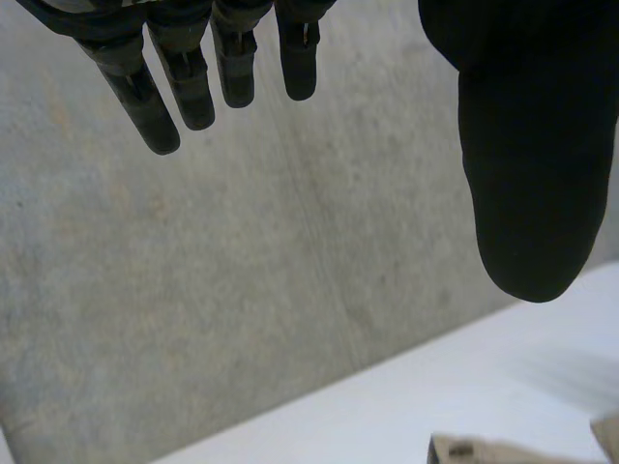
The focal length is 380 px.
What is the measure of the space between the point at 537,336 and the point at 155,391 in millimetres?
654

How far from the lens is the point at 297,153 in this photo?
2.293ft

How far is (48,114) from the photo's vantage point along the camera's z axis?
1.988 ft

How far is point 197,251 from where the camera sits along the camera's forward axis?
0.66m

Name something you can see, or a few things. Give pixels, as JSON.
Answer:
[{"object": "shorts", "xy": [485, 450]}]

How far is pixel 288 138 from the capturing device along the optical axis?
695mm

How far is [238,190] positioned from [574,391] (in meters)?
0.58

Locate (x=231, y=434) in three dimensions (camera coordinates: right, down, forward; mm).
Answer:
(-133, 337, 637)

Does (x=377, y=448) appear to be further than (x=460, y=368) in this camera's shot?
No

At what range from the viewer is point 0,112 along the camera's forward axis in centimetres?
59.1

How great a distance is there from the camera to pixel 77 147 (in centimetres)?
61.6

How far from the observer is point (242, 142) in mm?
676

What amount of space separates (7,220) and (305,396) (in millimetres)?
573

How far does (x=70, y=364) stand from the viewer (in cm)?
60.9

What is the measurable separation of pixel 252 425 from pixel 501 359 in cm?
42.7

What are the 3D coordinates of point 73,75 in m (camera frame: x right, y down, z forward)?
(-0.386, -0.261, 0.614)

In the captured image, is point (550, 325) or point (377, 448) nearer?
point (377, 448)
